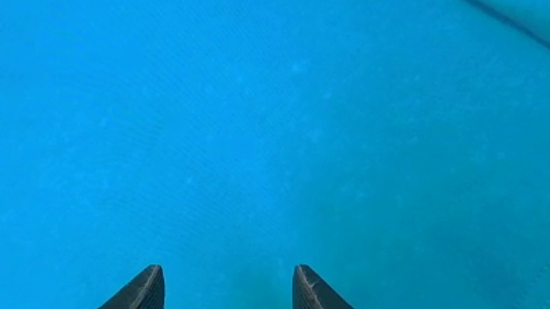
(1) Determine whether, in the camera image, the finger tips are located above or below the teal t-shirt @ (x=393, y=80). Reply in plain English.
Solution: The finger tips appear below the teal t-shirt @ (x=393, y=80) in the camera image.
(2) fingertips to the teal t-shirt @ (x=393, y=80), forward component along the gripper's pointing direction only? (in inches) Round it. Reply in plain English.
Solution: Depth-wise, along the approach, the teal t-shirt @ (x=393, y=80) lies in front of the fingers by 3 inches.
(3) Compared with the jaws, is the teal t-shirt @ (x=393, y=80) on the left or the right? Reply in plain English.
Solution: For alignment with the teal t-shirt @ (x=393, y=80), the direction of travel is right.
